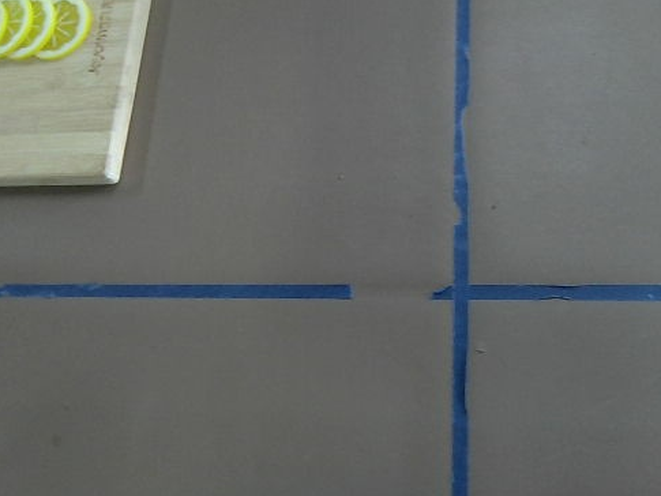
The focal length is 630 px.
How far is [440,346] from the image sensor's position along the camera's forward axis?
393mm

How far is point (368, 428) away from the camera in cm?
38.9

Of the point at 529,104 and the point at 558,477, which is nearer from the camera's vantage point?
the point at 558,477

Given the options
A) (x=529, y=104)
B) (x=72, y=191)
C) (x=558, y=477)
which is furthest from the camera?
(x=72, y=191)

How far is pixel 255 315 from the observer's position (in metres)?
0.429

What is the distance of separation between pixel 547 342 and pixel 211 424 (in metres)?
0.220

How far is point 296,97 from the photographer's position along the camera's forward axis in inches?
18.56

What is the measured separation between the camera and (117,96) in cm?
49.2

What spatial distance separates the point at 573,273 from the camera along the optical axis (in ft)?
1.265

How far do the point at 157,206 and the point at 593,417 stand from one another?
33.0cm

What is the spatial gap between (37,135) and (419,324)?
32.7 cm

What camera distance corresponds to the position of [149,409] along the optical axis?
0.428 metres

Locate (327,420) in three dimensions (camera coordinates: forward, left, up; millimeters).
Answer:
(397, 2, -109)

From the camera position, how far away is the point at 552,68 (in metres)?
0.428

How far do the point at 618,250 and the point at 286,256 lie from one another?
0.216 metres

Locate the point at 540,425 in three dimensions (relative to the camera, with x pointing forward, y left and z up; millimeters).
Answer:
(365, -124, -105)

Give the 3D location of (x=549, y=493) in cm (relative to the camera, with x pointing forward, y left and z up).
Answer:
(35.3, -12.6, -14.1)

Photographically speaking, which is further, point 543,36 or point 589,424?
point 543,36

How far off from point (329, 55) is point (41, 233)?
10.06 inches

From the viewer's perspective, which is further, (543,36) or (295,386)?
(543,36)

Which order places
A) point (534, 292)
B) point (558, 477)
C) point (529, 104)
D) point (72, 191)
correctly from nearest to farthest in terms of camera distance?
1. point (558, 477)
2. point (534, 292)
3. point (529, 104)
4. point (72, 191)

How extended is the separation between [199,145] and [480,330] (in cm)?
24.8

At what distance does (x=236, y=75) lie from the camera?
0.490 m
